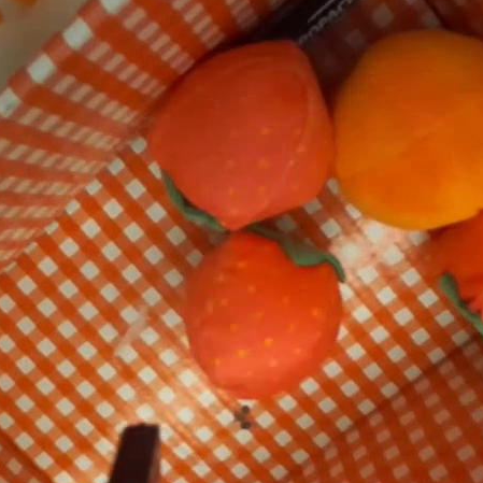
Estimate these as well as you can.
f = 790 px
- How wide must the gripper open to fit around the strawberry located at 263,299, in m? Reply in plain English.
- The strawberry located at 263,299 has a width of 0.050 meters.
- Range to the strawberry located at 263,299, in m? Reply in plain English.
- The distance from the camera to the strawberry located at 263,299 is 0.232 meters.
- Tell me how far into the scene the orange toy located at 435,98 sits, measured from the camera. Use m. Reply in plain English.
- The orange toy located at 435,98 appears at a camera distance of 0.214 meters.
